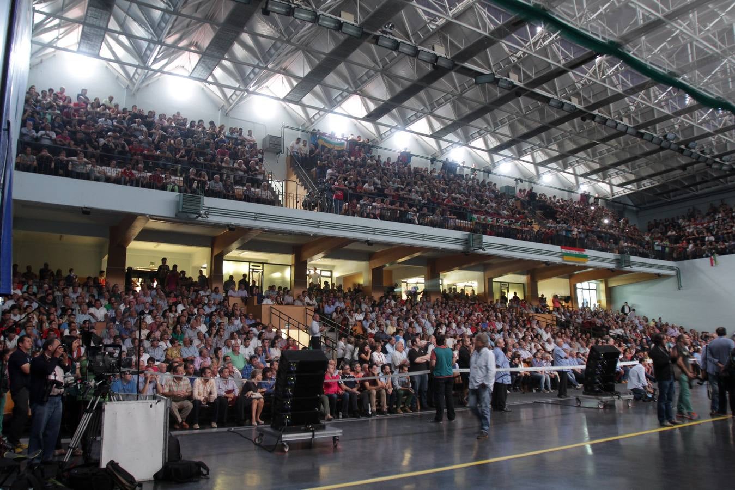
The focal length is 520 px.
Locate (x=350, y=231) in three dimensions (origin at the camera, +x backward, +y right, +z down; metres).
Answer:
(-17.58, -0.59, -0.47)

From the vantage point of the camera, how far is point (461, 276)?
27109mm

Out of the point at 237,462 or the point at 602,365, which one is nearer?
the point at 237,462

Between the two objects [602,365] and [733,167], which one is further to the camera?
[733,167]

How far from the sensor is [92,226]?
16.7 m

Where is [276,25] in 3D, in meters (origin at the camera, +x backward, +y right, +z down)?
(-17.75, -3.12, -7.52)

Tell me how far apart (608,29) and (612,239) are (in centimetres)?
1291

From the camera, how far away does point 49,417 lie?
6.38m

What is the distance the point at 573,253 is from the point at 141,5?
66.3 ft

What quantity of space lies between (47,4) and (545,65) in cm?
1736

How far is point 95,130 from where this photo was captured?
48.4 feet

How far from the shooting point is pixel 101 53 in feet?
63.3

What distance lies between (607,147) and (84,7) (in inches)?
1000

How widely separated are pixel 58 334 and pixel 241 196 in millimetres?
6846

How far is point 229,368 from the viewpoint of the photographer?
1022cm

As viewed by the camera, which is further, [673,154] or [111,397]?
[673,154]

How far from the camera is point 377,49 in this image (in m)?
20.0

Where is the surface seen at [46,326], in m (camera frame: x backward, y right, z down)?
(-10.48, -6.50, 1.65)

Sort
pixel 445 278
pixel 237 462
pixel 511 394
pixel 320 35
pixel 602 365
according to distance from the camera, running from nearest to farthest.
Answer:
pixel 237 462 < pixel 602 365 < pixel 511 394 < pixel 320 35 < pixel 445 278

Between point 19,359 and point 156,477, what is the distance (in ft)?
7.95

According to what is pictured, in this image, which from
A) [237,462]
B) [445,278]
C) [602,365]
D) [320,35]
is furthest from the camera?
[445,278]

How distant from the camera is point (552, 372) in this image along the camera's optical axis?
15.5 m

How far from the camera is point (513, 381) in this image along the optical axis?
15.0 metres
